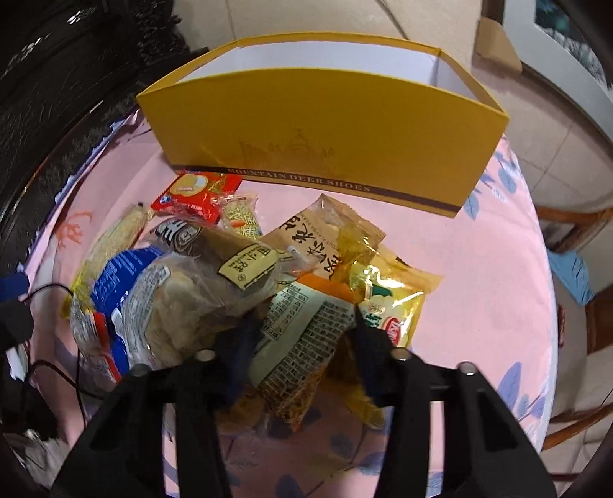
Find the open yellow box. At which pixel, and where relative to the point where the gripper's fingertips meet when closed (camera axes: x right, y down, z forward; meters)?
(326, 130), offset (0.015, -0.125, 0.029)

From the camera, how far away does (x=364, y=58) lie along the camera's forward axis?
9.87 inches

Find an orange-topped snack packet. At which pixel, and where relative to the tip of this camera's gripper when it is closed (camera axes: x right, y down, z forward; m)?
[303, 330], offset (-0.001, -0.002, -0.030)

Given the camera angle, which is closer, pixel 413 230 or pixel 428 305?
pixel 428 305

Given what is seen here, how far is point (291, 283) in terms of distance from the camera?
0.115 meters

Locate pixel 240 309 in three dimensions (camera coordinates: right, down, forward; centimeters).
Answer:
(-2.7, 2.5, 9.8)

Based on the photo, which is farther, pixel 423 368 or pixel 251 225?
pixel 251 225

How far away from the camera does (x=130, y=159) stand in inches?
12.01

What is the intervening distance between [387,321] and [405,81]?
0.463ft

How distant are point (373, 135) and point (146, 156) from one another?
1.125ft

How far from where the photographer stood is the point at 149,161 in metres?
0.280

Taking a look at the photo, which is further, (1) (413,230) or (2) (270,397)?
(1) (413,230)

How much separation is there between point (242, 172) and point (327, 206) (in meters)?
0.105

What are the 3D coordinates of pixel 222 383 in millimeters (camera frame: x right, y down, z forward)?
(-26, 43, 65)

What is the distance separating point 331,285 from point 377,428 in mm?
108

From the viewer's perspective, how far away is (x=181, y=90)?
0.145 m

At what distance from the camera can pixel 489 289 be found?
0.516ft

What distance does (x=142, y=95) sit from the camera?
5.95 inches

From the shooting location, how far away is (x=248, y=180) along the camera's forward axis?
0.235 metres
